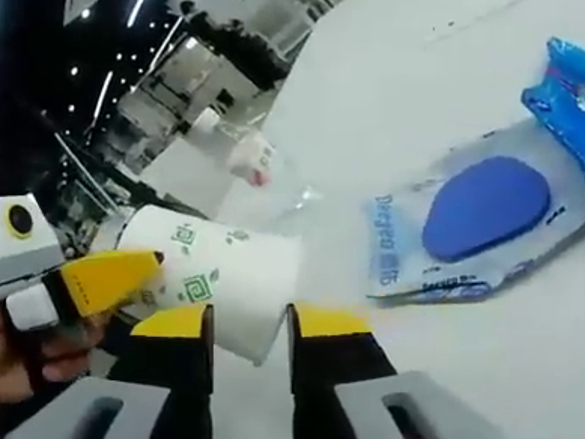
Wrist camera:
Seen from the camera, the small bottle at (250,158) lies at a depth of 14.7 inches.
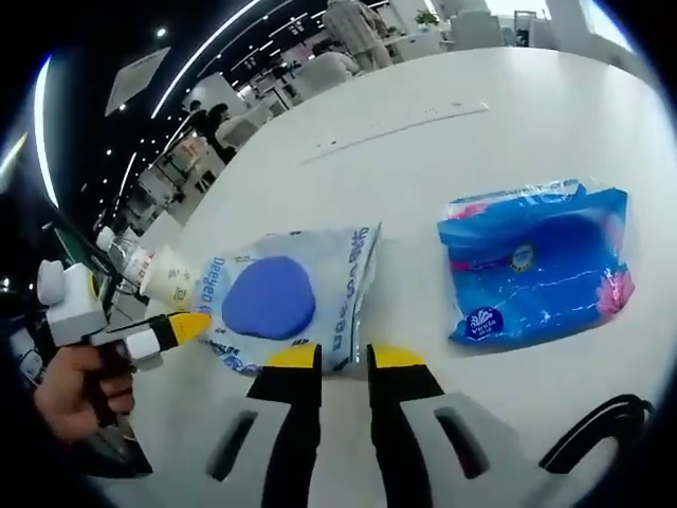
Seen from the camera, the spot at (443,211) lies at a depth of 6.1 inches.
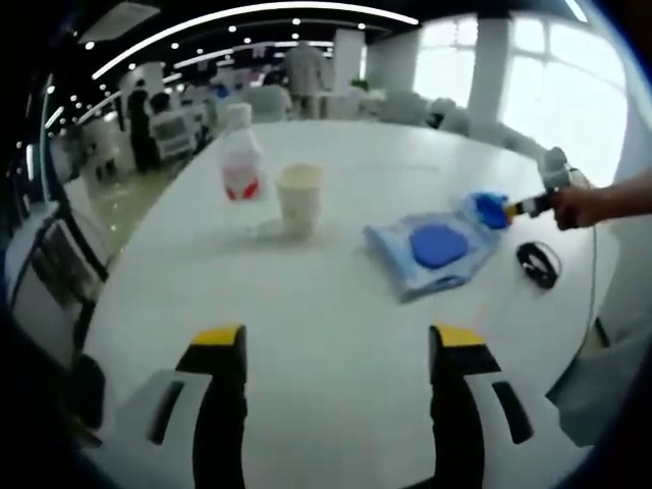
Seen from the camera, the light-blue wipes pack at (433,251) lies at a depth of 10.7 inches.
